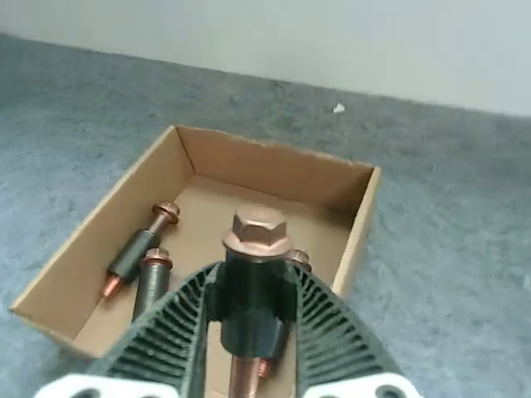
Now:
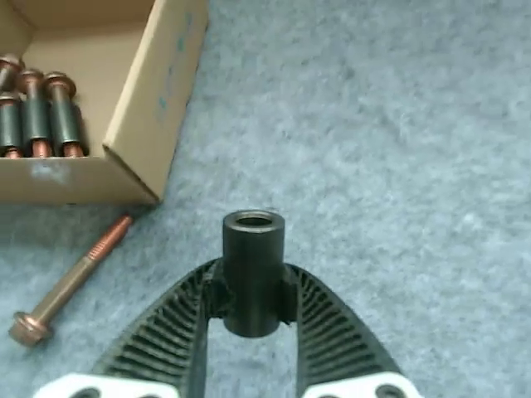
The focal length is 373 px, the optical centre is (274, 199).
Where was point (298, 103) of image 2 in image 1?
[466, 379]
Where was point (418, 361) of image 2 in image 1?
out of view
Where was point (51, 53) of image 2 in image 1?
[207, 204]
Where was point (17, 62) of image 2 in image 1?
[175, 212]
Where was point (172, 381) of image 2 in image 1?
on the gripper
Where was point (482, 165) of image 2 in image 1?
out of view
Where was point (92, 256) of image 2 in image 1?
out of view
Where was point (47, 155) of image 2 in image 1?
hidden
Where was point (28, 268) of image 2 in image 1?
out of view
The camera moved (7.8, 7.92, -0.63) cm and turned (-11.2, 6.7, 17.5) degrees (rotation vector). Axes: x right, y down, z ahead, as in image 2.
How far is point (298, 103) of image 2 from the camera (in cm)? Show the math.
Match in image 1: (466, 379)
Lens distortion: small
Corrected for the turn = (466, 379) rotated by (11.2, -6.7, -17.5) degrees = (435, 239)
Parallax in x = 435 - 298 = 137 px
Pixels from centre = 435 - 274 = 161 px
Depth = (focal length * move right - pixels from centre * move ahead) / parallax = (373 * 7.8 - 161 * (-0.63)) / 137 = (2909.4 - (-101.43)) / 137 = 3010.83 / 137 = 22.0 cm
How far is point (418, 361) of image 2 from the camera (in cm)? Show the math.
Match in image 1: out of view, so can't triangulate
Depth by eye ≈ 15.1 cm
